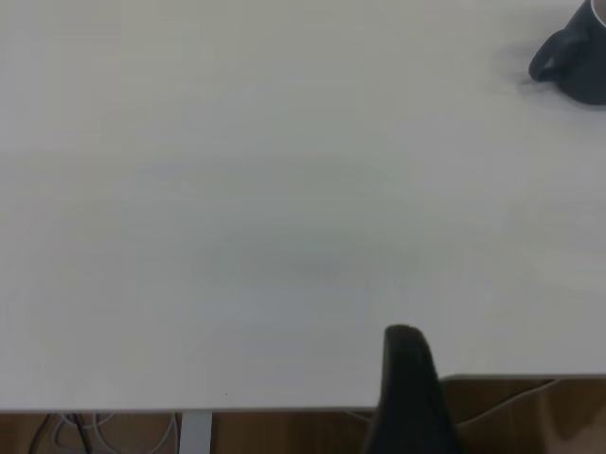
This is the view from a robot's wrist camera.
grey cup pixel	(577, 61)
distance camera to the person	not in this picture
